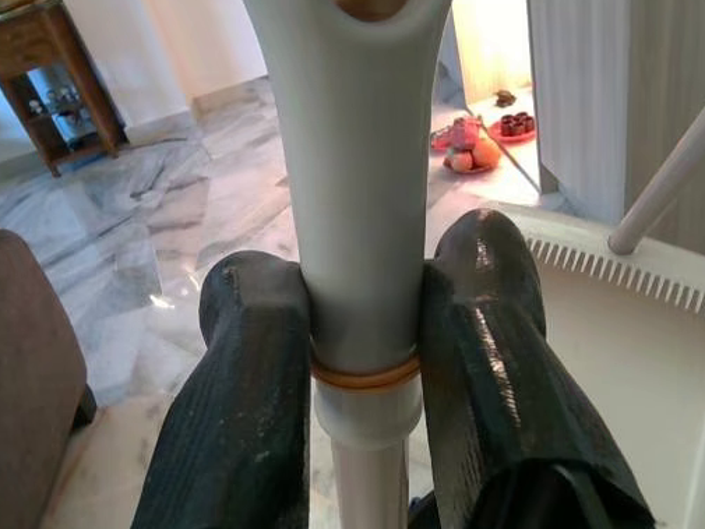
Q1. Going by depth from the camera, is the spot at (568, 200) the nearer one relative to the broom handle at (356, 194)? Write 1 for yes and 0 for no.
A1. 0

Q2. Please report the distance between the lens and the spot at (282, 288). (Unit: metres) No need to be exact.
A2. I'd say 0.09 m.

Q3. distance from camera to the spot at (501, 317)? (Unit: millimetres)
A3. Looks like 76 mm.

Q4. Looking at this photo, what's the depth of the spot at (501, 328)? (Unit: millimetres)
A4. Roughly 74 mm from the viewpoint.

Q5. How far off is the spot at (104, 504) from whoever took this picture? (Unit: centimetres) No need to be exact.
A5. I'd say 101 cm.

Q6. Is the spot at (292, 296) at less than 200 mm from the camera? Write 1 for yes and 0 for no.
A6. 1

